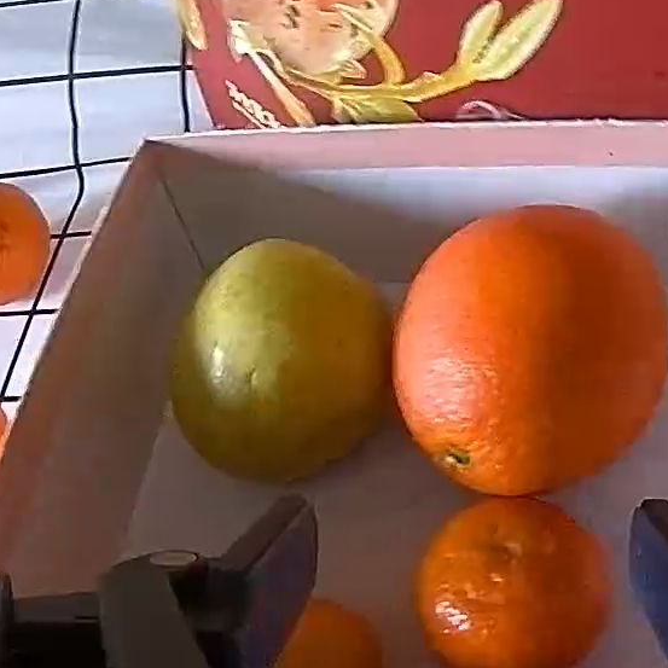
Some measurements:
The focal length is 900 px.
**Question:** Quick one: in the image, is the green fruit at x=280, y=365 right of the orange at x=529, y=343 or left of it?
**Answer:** Left.

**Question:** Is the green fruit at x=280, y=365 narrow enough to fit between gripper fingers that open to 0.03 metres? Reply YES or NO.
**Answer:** NO.

